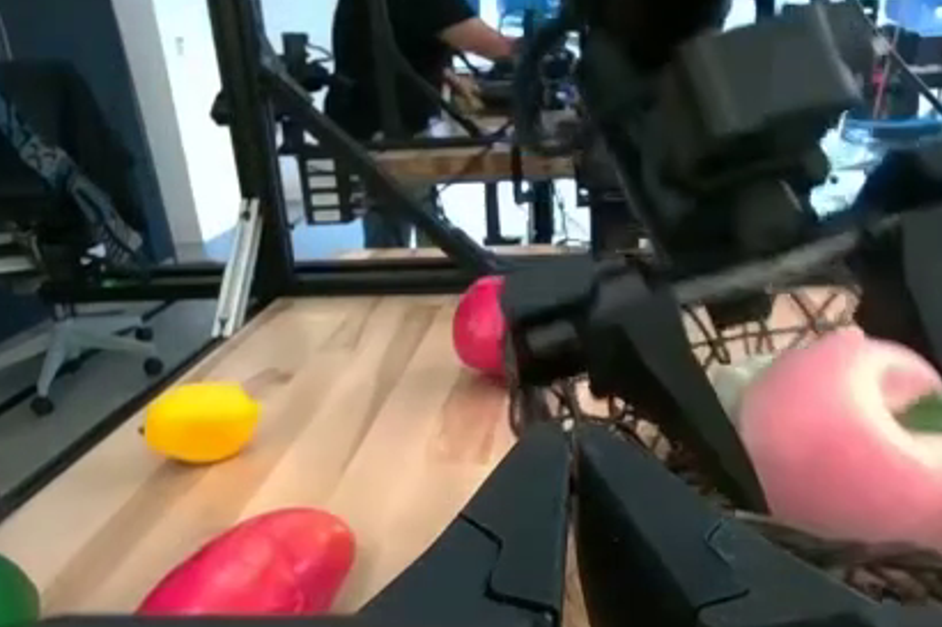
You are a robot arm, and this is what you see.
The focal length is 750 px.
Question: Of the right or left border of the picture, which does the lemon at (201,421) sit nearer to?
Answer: left

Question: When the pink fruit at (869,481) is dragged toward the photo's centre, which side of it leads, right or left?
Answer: left

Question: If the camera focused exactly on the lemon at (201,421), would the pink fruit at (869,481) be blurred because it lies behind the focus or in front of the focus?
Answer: in front of the focus

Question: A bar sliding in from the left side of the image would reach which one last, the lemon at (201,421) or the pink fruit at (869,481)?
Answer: the pink fruit

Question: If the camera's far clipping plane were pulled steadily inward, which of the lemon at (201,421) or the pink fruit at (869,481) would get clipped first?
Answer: the lemon

